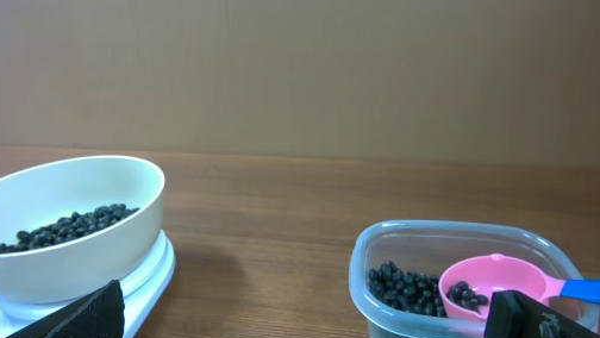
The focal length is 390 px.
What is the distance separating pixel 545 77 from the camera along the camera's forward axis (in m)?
0.531

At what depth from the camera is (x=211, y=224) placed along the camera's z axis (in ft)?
1.534

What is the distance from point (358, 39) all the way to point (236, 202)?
0.946ft

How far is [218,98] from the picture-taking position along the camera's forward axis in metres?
0.627

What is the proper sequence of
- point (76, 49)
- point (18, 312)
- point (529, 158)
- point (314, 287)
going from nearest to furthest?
point (18, 312) → point (314, 287) → point (529, 158) → point (76, 49)

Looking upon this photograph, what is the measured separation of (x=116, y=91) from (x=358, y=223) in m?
0.466

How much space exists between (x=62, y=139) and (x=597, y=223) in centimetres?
83.6

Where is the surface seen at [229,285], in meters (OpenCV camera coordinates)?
(-0.067, 0.111, 0.372)

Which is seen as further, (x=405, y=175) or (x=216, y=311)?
(x=405, y=175)

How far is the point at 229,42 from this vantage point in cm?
58.5

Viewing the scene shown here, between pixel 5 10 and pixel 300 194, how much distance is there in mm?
558

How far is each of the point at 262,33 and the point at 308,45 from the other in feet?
0.233

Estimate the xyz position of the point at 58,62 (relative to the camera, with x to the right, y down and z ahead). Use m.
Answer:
(-0.399, -0.176, 0.645)

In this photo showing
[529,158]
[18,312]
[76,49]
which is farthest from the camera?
[76,49]

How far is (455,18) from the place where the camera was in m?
0.518

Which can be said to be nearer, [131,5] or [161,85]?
[131,5]

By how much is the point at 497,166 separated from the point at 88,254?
0.553 m

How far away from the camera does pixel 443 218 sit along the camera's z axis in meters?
0.462

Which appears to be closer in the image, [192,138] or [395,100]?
[395,100]

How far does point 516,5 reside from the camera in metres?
0.498

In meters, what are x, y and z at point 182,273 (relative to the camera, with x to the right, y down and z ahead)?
(-0.117, 0.104, 0.391)

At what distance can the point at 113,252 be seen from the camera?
29.5cm

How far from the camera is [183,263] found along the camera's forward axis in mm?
402
